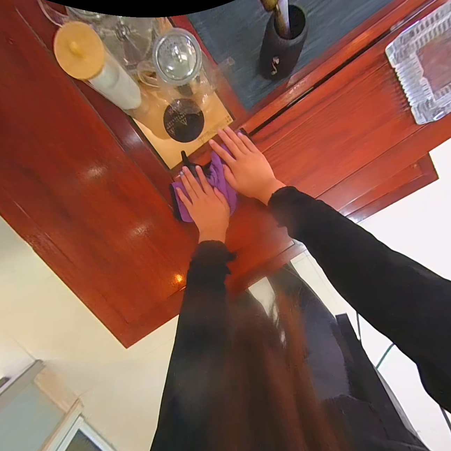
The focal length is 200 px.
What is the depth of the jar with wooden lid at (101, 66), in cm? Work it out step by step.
Opposite edges: (63, 24), (132, 110)
Real size: about 19.3 cm
Size in the image = sqrt((132 - 63)^2 + (110 - 24)^2) = 110 px
Distance = focal length * real size / size in the image = 200 * 19.3 / 110 = 35.1 cm
